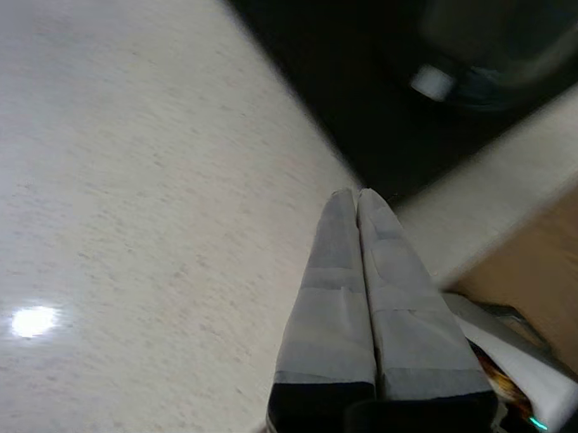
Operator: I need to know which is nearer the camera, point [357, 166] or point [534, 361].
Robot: point [357, 166]
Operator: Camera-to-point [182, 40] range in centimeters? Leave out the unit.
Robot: 34.1
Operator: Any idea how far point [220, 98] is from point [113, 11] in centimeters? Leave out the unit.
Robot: 11.9
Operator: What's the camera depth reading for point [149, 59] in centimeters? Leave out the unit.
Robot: 33.5
